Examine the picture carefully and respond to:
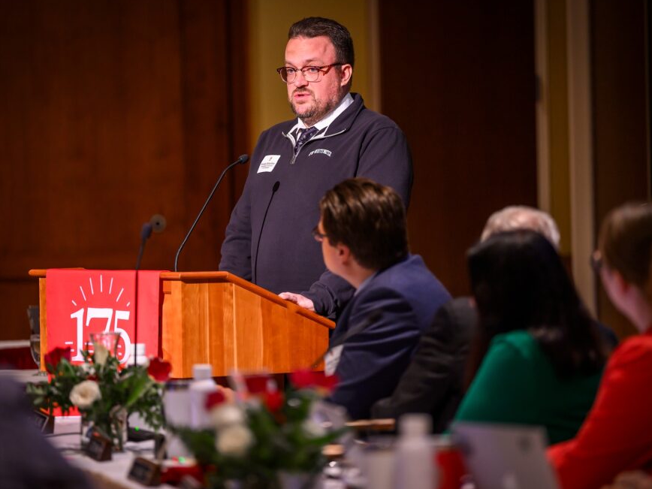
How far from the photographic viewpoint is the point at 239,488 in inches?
131

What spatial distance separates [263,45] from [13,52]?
1.52 m

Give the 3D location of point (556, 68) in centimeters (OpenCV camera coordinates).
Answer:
(144, -110, 1355)

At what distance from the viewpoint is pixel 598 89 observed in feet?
42.6

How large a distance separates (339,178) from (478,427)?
411 centimetres

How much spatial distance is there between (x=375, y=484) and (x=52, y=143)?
9.85m

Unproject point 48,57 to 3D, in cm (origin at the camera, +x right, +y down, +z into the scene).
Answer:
(-163, -110, 1271)

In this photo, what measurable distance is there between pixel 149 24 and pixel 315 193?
5.90 meters

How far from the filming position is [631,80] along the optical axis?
12.8m

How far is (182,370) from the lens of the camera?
224 inches

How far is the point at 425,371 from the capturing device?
473cm

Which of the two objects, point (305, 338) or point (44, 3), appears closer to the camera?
point (305, 338)

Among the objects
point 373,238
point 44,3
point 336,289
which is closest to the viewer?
point 373,238

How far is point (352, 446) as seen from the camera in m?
3.49

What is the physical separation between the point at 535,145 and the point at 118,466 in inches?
369

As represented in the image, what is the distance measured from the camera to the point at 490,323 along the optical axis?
4.10 m

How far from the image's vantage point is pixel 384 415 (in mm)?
4835

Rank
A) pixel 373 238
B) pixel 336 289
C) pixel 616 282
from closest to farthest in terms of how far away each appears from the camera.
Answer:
pixel 616 282 → pixel 373 238 → pixel 336 289

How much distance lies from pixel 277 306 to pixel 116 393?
959 millimetres

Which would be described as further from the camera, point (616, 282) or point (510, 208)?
point (510, 208)

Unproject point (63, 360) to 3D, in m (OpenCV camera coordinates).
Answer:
(-0.63, 0.28, 5.23)

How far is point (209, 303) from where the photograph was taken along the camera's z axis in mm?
5732

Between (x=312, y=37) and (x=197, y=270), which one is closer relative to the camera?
(x=312, y=37)
